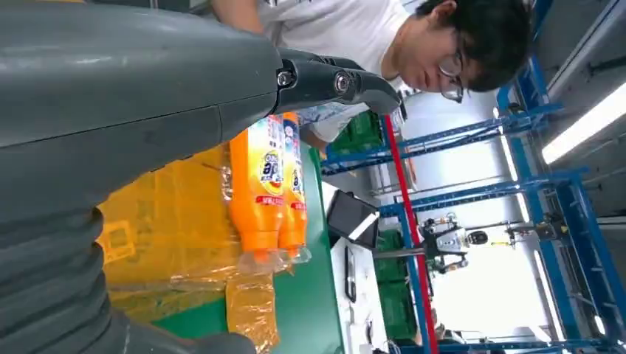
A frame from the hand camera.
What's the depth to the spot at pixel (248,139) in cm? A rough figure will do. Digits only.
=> 44
